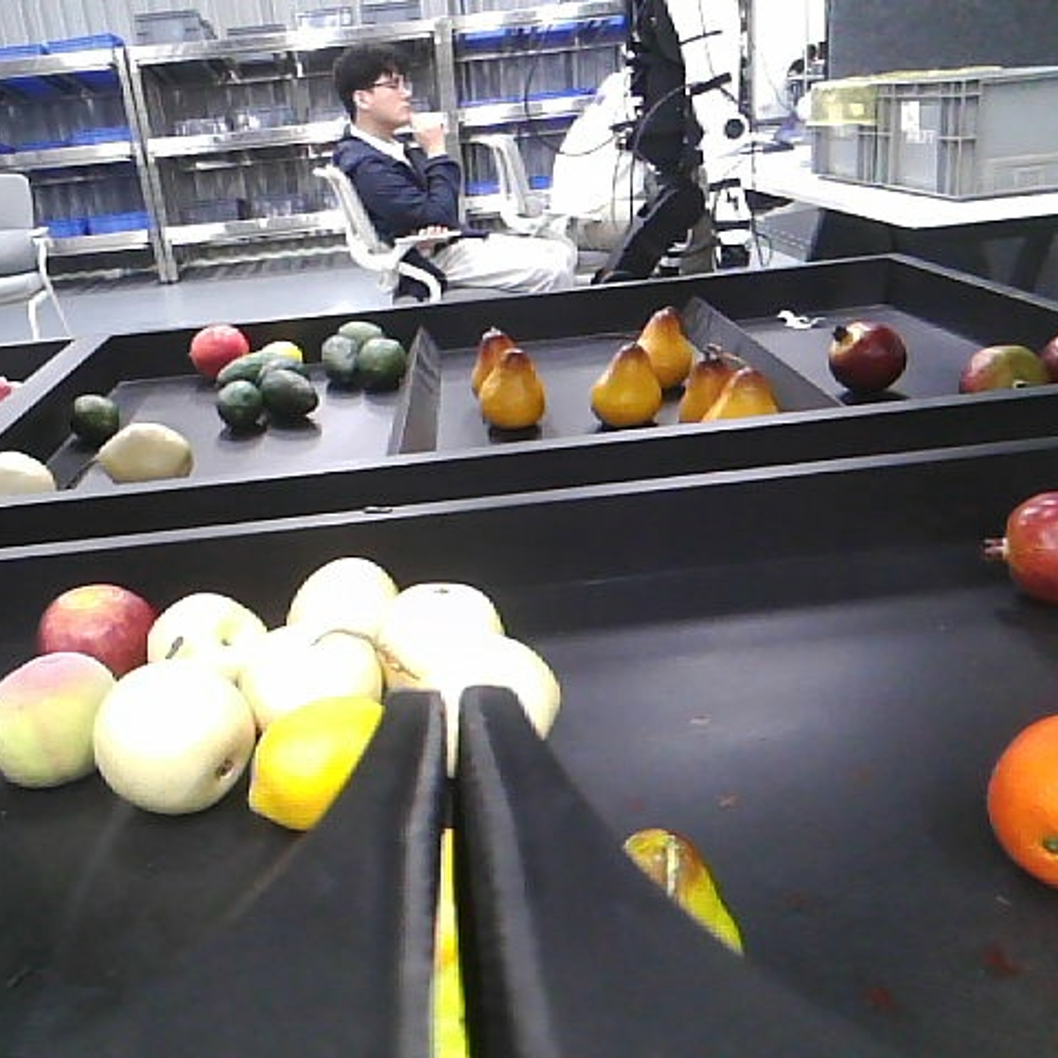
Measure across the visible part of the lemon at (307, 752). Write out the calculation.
Actual size: about 7.1 cm
Edge pixels: (271, 820), (338, 696)
Apparent size = sqrt((338 - 271)^2 + (820 - 696)^2) = 141 px
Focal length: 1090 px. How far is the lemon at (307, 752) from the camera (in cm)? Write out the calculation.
Depth = focal length * actual size / apparent size = 1090 * 7.1 / 141 = 54.9 cm
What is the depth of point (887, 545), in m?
0.84
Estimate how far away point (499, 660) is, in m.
0.59
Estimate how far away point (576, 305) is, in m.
1.58
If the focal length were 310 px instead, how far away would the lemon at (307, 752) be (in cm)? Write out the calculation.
Depth = focal length * actual size / apparent size = 310 * 7.1 / 141 = 15.6 cm
